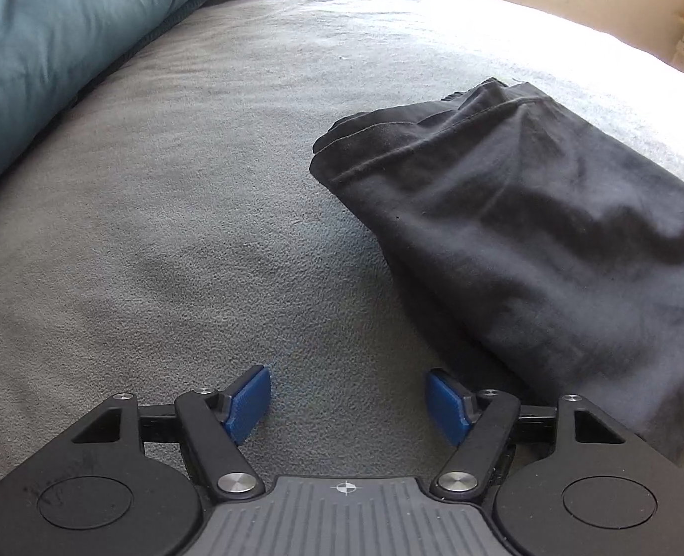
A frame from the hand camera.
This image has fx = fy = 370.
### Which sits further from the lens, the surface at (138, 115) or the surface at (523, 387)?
surface at (138, 115)

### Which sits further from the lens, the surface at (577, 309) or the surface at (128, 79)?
surface at (128, 79)

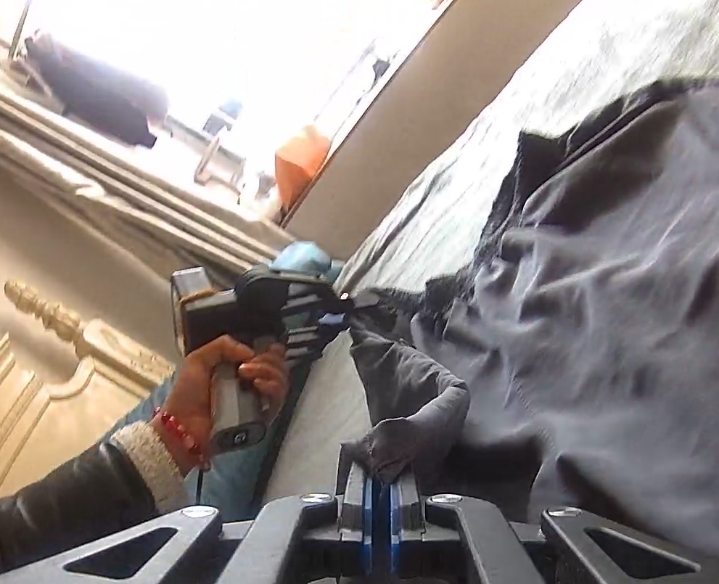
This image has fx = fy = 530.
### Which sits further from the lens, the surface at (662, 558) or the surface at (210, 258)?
surface at (210, 258)

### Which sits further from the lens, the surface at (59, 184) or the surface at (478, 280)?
surface at (59, 184)

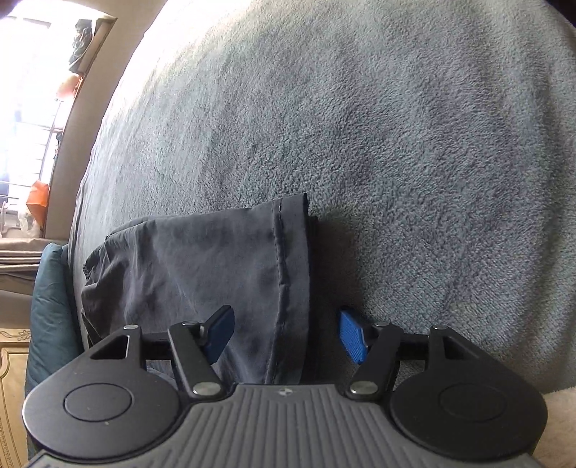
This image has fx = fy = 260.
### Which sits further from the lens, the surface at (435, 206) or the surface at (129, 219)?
surface at (129, 219)

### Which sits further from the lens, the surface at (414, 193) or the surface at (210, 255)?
surface at (210, 255)

